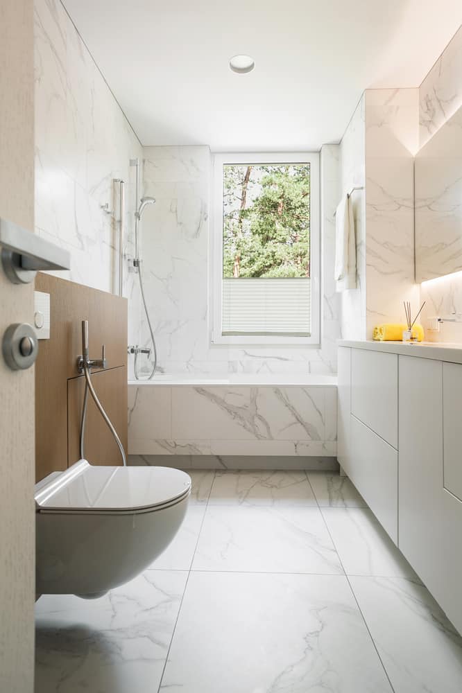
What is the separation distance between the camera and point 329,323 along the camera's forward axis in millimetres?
3352

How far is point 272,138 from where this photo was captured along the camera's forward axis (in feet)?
10.4

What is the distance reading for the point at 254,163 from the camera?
3469 mm

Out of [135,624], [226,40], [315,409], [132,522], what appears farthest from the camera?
[315,409]

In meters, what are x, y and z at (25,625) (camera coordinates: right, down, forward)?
(-0.24, 0.32, 0.49)

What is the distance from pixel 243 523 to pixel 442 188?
74.6 inches

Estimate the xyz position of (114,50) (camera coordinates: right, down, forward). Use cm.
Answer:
(-61, -156, 225)

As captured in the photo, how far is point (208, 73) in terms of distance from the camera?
2.41m

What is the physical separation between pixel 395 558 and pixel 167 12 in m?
2.54

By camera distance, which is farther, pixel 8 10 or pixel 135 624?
pixel 135 624

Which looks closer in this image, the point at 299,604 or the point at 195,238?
the point at 299,604

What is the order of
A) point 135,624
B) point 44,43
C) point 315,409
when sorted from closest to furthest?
point 135,624 → point 44,43 → point 315,409

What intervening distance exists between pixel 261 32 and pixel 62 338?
183cm

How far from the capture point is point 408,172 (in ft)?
8.30

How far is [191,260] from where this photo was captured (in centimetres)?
338

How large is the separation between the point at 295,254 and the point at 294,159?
764mm

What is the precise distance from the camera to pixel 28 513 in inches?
19.8

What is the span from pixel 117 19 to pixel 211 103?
81 centimetres

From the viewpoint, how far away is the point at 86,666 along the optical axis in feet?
3.50

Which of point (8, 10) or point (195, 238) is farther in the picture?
point (195, 238)

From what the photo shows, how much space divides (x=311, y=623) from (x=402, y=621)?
270mm

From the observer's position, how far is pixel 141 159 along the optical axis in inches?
132

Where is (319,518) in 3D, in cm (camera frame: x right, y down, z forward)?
(41, 79, 196)
